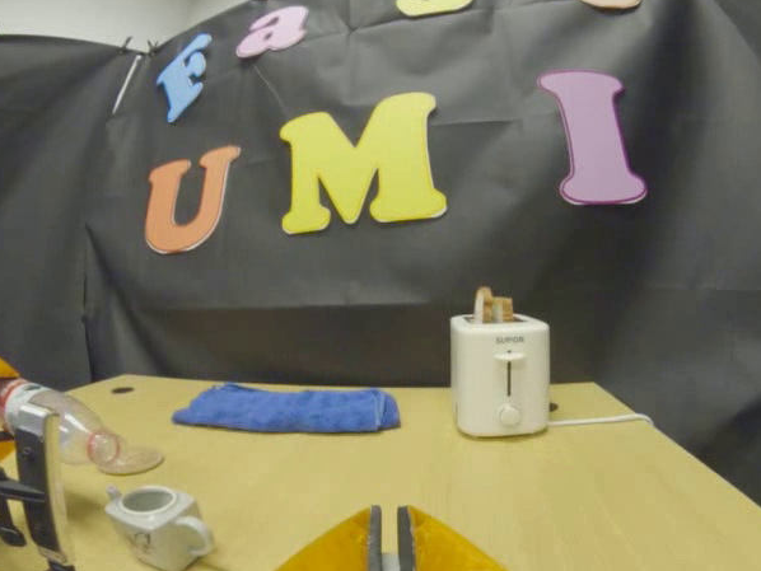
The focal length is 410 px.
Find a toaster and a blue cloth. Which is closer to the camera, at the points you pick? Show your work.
Toaster: pixel (500, 370), depth: about 49.3 cm
Blue cloth: pixel (289, 410), depth: about 60.4 cm
Depths: 49.3 < 60.4
Closer: toaster
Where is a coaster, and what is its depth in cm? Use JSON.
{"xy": [134, 458], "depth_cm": 41.5}
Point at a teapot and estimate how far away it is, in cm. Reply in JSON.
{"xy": [159, 525], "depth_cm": 20.6}
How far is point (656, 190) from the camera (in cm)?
56.2
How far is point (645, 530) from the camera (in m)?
0.246
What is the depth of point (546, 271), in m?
0.673
